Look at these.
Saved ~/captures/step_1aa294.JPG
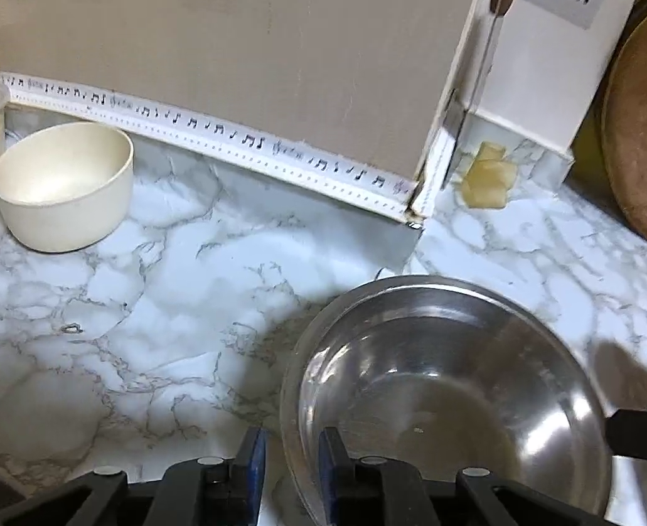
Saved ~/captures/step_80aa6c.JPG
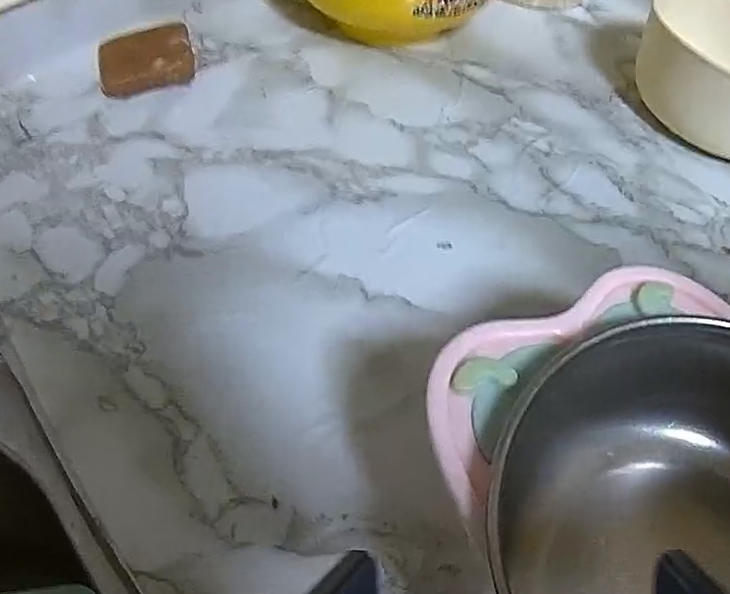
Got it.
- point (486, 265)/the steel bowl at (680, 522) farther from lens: Point (486, 265).
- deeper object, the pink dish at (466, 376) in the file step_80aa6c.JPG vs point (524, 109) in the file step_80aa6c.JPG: Point (524, 109) in the file step_80aa6c.JPG.
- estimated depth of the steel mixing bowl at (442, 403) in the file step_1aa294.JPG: 26.0 centimetres.
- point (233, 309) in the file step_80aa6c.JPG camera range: 27.0 centimetres.
